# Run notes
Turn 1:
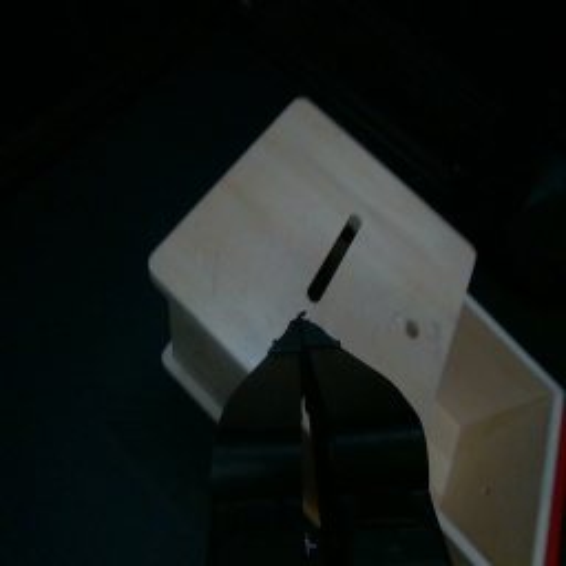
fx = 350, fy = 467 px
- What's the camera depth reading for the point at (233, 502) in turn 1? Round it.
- 7 cm
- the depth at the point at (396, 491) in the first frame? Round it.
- 7 cm
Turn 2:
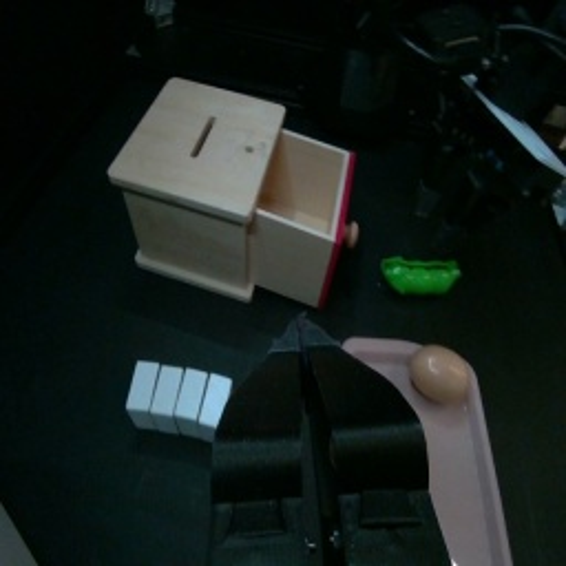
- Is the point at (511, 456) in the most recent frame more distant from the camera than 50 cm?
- Nope
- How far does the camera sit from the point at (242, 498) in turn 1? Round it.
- 7 cm
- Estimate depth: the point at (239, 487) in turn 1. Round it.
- 7 cm
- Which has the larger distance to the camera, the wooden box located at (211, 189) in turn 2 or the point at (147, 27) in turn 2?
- The point at (147, 27) in turn 2
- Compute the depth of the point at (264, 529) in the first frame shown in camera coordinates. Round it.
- 7 cm
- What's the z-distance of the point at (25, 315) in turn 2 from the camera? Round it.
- 37 cm
